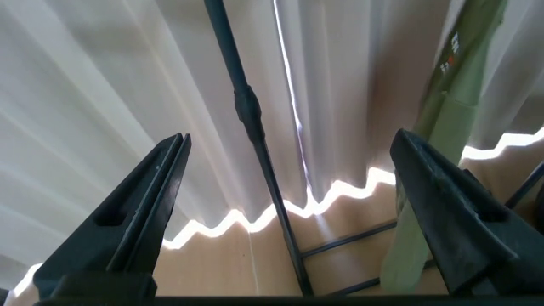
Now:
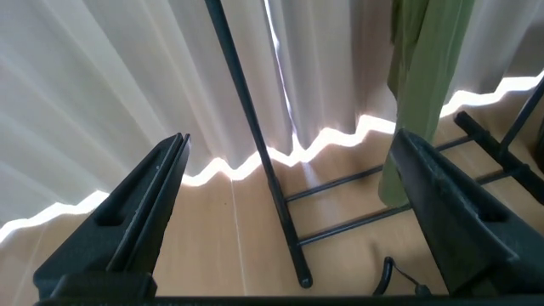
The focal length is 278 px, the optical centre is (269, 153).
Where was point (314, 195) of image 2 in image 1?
[329, 251]
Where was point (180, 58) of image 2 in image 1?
[210, 147]
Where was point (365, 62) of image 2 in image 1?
[378, 132]
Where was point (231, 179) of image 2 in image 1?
[248, 231]
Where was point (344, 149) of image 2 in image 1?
[356, 201]
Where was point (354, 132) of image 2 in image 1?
[364, 185]
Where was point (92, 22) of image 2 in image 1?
[132, 126]
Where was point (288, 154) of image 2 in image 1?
[303, 207]
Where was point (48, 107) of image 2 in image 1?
[85, 189]
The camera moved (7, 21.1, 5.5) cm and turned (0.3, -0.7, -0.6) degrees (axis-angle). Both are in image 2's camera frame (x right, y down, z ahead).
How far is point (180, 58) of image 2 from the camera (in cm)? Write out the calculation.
Same point in image 1: (210, 147)
Lens distortion: small
Corrected for the turn = (210, 147) rotated by (-0.3, 0.7, 0.6) degrees = (214, 148)
Disparity in y = 148 - 58 = 90 px
Pixels from centre = 148 - 153 = -5 px
Depth = (focal length · move down - pixels from centre · move ahead) / disparity = (278 · 21.1 - (-5) · 5.5) / 90 = (5865.8 - (-27.5)) / 90 = 5893.3 / 90 = 65.5 cm
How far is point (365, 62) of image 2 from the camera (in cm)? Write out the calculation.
Same point in image 1: (378, 132)
Lens distortion: small
Corrected for the turn = (378, 132) rotated by (-0.3, 0.7, 0.6) degrees = (382, 135)
Disparity in y = 135 - 62 = 73 px
Pixels from centre = 135 - 153 = -18 px
Depth = (focal length · move down - pixels from centre · move ahead) / disparity = (278 · 21.1 - (-18) · 5.5) / 73 = (5865.8 - (-99)) / 73 = 5964.8 / 73 = 81.7 cm
